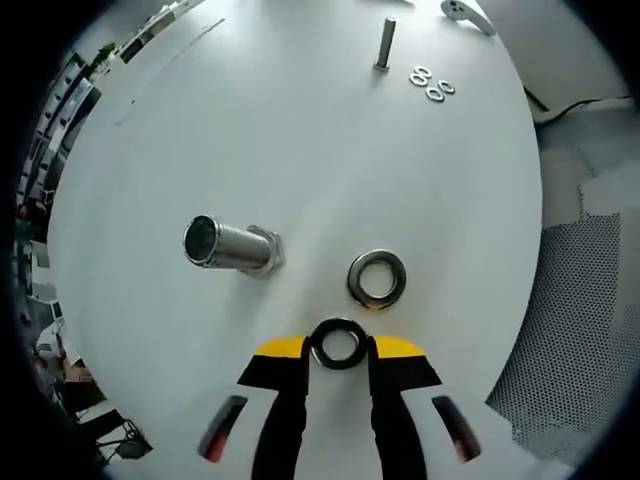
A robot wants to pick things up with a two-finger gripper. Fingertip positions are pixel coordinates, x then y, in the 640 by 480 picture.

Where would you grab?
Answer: [[214, 285], [263, 209]]

